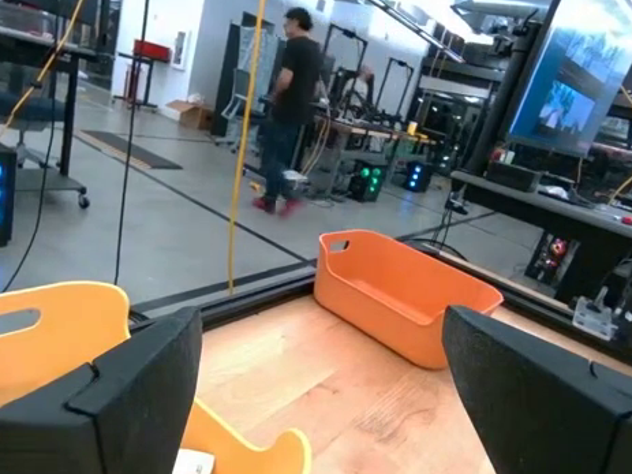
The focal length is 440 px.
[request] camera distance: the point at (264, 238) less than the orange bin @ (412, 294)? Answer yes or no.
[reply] no
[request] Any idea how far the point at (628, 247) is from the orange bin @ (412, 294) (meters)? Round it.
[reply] 0.62 m
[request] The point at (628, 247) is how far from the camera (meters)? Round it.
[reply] 0.95 m
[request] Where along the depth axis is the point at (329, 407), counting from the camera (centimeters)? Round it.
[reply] 36 cm
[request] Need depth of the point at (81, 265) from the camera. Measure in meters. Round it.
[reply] 1.81 m
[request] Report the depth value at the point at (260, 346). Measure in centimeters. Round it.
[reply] 41 cm
